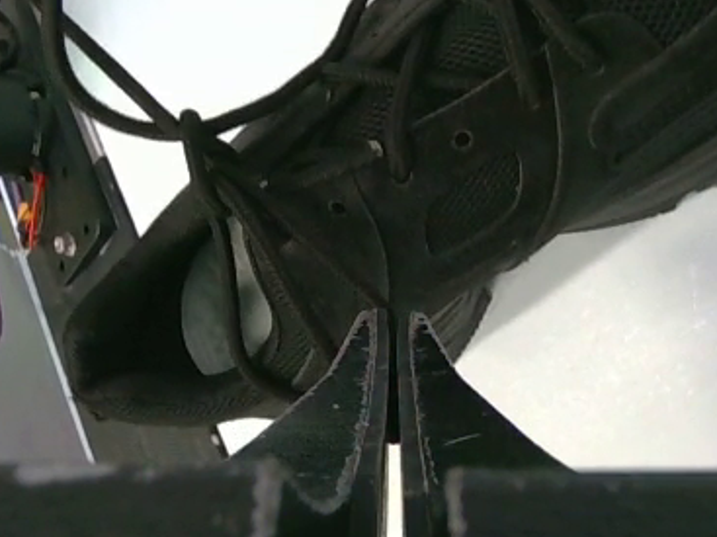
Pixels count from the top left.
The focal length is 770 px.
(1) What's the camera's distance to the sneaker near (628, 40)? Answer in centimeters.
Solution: ~14.9 centimeters
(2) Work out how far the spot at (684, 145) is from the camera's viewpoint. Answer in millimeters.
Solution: ~173 millimeters
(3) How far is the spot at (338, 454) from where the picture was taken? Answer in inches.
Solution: ~3.2 inches
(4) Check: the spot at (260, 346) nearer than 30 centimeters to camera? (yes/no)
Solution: yes
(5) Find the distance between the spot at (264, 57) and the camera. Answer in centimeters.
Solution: ~33.8 centimeters
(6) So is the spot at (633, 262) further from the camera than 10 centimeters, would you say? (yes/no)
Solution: yes
